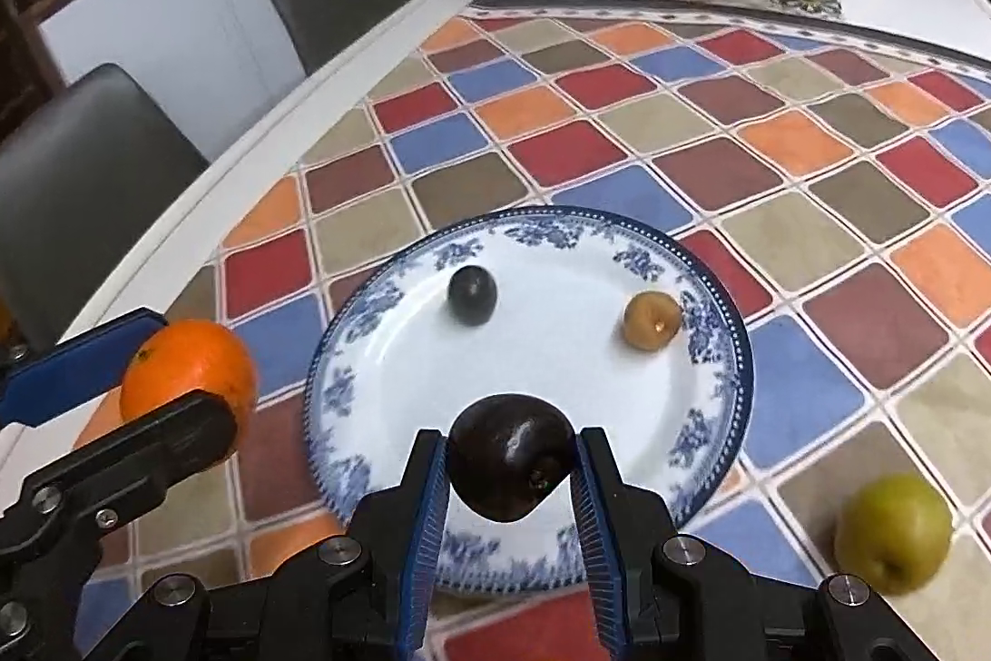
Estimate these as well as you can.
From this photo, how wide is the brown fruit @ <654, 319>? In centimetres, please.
About 2.7 cm
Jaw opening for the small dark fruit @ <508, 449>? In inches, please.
About 1.1 in
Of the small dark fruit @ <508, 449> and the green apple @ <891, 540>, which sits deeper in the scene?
The green apple
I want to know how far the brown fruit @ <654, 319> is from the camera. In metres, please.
About 0.253 m
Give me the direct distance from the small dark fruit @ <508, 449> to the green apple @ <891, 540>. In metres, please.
About 0.152 m
